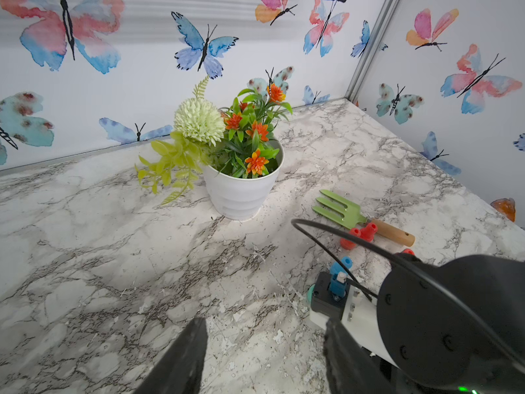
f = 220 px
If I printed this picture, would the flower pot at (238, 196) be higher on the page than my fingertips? yes
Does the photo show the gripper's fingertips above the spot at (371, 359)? yes
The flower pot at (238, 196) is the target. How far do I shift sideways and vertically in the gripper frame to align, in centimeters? left 3.5 and down 5.2
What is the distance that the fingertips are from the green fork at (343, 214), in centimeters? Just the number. 38.0
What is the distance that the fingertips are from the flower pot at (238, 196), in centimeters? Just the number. 23.8
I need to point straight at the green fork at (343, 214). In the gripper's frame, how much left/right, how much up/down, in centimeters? right 16.1 and down 13.2
